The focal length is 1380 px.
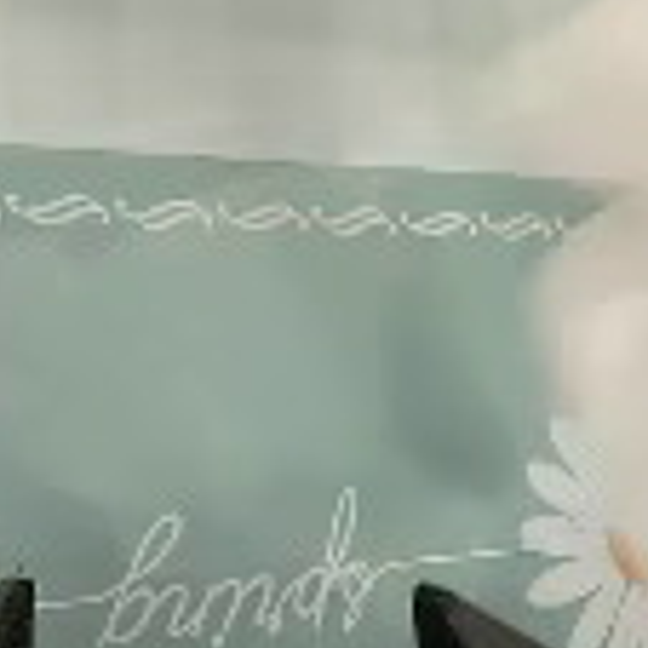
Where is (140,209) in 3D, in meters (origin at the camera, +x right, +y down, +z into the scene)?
(-0.055, -0.034, 0.414)

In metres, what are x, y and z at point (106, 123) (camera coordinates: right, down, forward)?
(-0.065, -0.060, 0.411)

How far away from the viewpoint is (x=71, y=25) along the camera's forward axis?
16.09 inches

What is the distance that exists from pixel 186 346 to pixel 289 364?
0.037 metres

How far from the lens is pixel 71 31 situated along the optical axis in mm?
409

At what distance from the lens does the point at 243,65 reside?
1.444 ft

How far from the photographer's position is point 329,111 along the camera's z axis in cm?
45.6

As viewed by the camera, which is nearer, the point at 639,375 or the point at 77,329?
the point at 77,329

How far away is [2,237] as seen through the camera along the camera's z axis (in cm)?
39.0

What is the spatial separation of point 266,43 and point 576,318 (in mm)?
151

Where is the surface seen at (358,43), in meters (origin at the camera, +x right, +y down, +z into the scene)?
(0.011, -0.093, 0.465)

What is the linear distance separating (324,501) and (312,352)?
4.8 centimetres

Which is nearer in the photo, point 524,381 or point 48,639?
point 48,639

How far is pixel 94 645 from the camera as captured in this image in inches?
15.22

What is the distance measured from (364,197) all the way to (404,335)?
0.047 metres

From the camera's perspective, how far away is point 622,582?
0.499 metres

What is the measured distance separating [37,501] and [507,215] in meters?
0.201

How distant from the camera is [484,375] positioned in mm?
477

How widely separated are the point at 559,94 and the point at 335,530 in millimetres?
185

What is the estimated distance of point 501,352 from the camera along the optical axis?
483 mm
